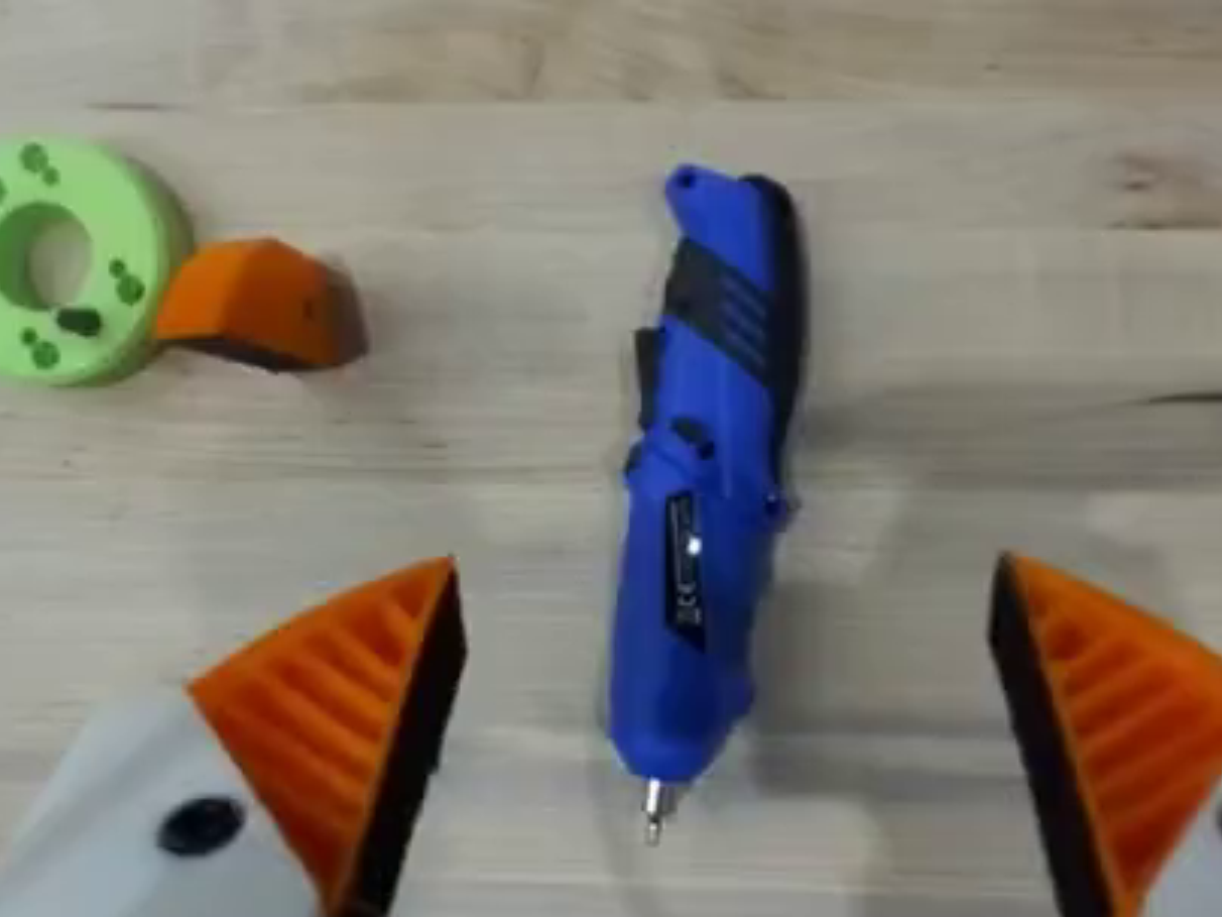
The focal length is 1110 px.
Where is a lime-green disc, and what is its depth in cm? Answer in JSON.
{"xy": [68, 343], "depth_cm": 38.6}
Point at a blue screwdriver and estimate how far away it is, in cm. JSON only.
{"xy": [721, 358], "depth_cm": 35.6}
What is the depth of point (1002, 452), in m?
0.390
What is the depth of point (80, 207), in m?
0.385
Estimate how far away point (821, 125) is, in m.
0.390
